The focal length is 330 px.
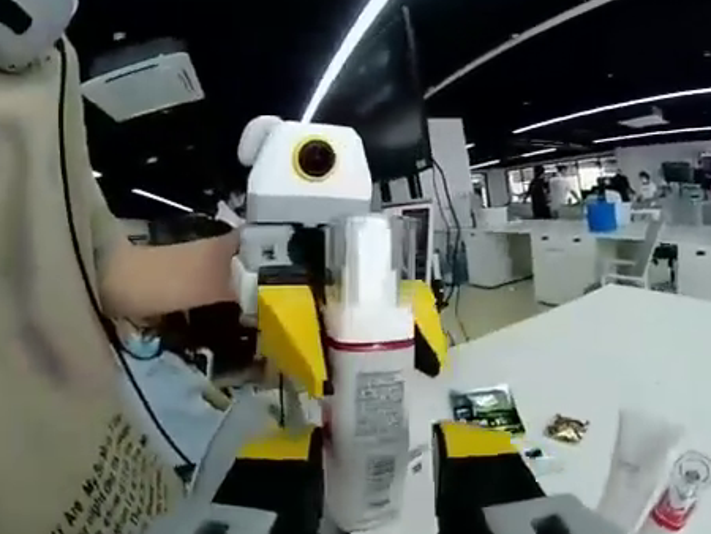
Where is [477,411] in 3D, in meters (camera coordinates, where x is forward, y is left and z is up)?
(0.516, -0.212, -0.254)

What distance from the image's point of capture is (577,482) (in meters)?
0.287

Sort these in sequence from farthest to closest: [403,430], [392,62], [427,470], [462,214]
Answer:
[462,214] → [392,62] → [427,470] → [403,430]

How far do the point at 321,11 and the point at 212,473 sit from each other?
2768 millimetres

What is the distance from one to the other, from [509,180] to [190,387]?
18.892 ft

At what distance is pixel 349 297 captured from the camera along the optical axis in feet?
0.326

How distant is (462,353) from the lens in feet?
2.527

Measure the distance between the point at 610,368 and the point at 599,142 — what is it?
5.966 meters

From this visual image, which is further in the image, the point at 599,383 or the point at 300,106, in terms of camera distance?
the point at 300,106

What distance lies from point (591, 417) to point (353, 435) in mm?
524

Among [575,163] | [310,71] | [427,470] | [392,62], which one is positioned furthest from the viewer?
[575,163]

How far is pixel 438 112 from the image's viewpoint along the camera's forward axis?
15.531 feet

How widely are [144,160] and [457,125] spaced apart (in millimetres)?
4774

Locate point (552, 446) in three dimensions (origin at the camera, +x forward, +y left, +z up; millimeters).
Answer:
(373, -285, -263)

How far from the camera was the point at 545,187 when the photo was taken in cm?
412.5

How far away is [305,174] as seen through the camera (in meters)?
0.189

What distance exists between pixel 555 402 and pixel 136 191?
234.50 inches

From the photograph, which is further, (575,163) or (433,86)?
(575,163)

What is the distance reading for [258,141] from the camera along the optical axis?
20.1cm

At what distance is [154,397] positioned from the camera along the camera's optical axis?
0.681 meters

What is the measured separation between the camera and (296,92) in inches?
126.25

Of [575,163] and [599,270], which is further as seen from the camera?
[575,163]

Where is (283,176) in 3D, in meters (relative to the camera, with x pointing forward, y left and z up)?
(0.188, 0.043, 0.053)
